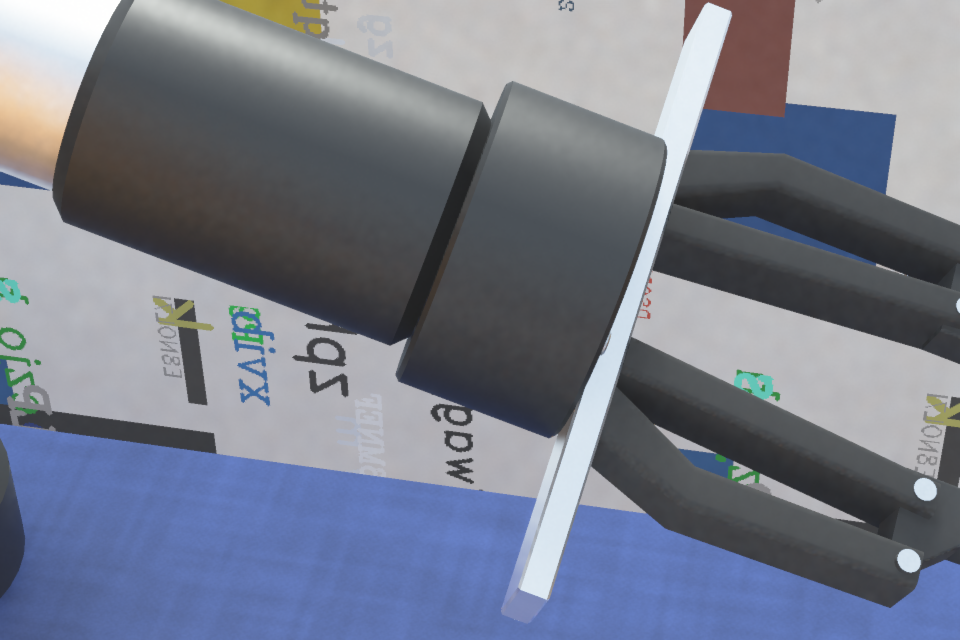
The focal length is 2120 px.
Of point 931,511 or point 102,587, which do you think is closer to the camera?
point 931,511

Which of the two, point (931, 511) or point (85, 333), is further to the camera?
point (85, 333)

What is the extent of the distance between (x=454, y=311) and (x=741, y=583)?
21.2cm

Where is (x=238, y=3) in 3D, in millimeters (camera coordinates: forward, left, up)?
(781, 89, 117)

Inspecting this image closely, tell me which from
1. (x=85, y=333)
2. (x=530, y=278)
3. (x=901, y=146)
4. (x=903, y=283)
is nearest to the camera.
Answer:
(x=530, y=278)

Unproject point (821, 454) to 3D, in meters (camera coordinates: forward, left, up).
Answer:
(0.397, -0.064, -0.025)

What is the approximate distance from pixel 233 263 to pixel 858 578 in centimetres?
13.0

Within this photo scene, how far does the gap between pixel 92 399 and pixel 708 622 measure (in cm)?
44.4

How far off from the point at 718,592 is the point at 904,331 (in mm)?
160

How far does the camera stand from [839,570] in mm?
394

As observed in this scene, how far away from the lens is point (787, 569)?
40.0 cm

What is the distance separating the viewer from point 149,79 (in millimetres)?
382

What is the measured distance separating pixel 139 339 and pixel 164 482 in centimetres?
31.1

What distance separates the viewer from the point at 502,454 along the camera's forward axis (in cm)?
90.2

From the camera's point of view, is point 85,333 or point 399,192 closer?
point 399,192

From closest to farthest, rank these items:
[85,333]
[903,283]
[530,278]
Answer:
[530,278] < [903,283] < [85,333]

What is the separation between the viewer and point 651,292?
2.717ft

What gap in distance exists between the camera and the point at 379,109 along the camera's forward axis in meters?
0.389

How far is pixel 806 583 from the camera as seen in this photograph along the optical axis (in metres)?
0.567

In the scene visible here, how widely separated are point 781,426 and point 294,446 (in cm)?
54.7

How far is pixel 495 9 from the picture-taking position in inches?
29.90

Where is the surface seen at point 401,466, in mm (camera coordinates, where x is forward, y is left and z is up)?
(920, 34, -64)

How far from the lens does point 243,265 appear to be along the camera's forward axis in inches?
15.49
